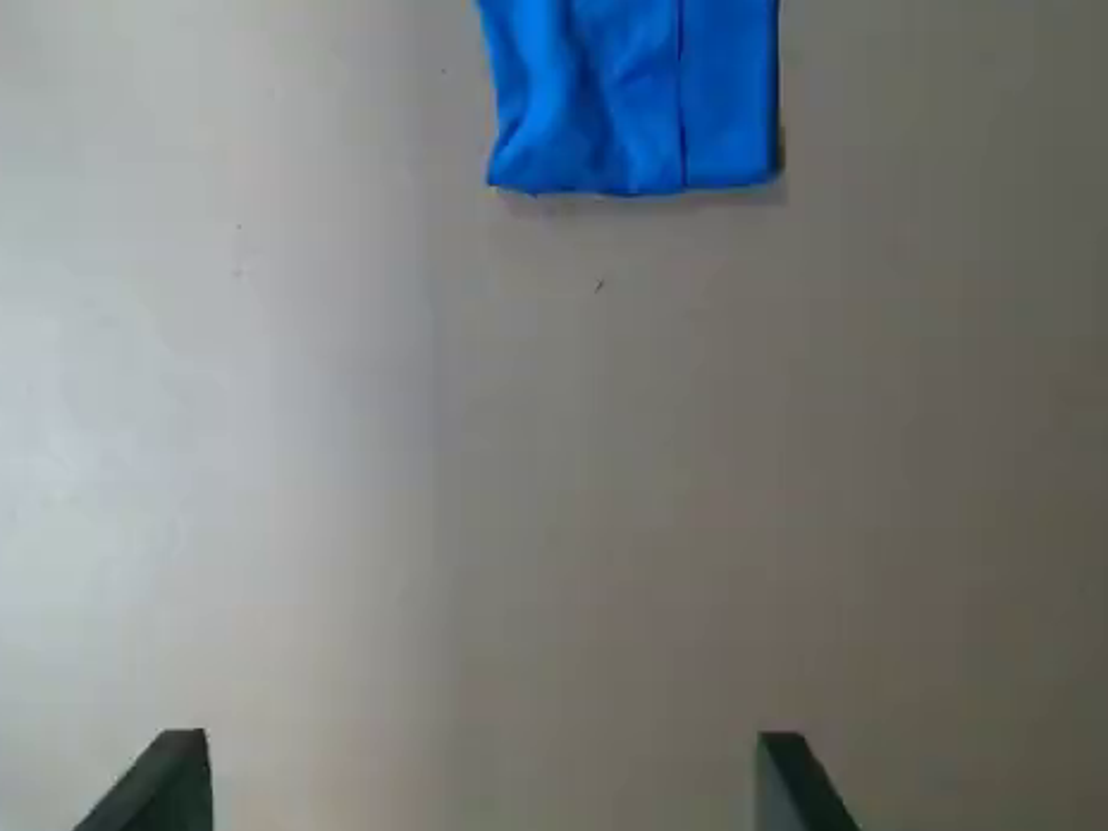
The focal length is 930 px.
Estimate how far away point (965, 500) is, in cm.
60.1
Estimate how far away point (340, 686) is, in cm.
64.2
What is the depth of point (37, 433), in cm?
60.4
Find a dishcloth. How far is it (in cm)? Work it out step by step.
Pixel: (629, 60)
Edge pixels: (484, 37), (779, 13)
Apparent span = √((779 - 484)² + (37 - 13)²) = 296 px
Actual span ≈ 17.1 cm
Distance from the camera = focal length · actual span / apparent span = 930 · 17.1 / 296 = 53.7 cm
